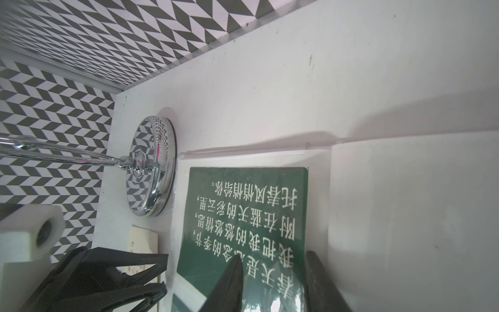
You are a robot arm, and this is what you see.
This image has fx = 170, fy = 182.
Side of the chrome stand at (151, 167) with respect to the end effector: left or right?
left
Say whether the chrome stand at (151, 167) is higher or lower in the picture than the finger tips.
higher
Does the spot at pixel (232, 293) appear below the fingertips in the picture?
yes
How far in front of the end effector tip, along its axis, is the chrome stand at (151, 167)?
approx. 6.3 inches
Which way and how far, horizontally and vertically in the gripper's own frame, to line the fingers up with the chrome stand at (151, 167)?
6.2 inches to the left, then 1.4 inches down
